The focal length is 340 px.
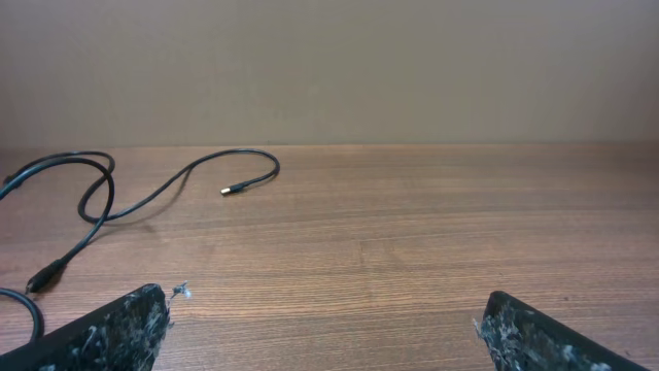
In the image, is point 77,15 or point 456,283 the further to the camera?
point 77,15

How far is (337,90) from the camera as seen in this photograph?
22.82 inches

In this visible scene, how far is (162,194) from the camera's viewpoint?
0.462 m

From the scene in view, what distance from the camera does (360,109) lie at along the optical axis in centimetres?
60.1

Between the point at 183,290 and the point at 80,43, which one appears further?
the point at 80,43

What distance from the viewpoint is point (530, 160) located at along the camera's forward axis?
1.923 feet

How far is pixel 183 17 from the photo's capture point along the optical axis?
1.650 ft

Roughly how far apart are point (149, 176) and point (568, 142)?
76.9cm

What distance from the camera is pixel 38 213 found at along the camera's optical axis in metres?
0.413

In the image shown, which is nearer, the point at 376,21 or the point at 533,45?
the point at 376,21

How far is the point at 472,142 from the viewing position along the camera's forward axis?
649 mm

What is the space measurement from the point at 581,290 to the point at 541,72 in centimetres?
42.2

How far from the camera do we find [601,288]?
13.08 inches

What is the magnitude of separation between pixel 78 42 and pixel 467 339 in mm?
655

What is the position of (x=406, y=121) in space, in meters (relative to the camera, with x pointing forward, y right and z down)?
(0.618, 0.140, -0.120)

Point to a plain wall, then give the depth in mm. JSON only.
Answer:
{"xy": [330, 62], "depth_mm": 555}

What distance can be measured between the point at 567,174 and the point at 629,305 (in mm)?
285

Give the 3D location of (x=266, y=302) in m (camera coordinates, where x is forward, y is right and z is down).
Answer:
(0.307, -0.059, 0.107)
